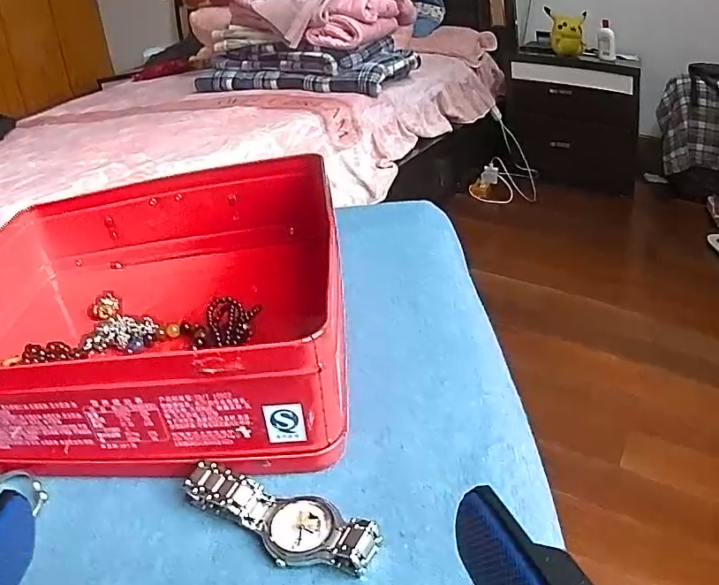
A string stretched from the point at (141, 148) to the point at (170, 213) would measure 0.70 m.
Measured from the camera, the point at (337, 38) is 1.26 m away.
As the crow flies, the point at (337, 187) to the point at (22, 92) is 2.85 m.
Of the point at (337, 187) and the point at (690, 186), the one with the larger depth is the point at (690, 186).
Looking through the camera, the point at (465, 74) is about 1.79 m away.
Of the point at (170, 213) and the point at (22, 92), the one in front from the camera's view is the point at (170, 213).
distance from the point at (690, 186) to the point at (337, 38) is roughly 1.40 m
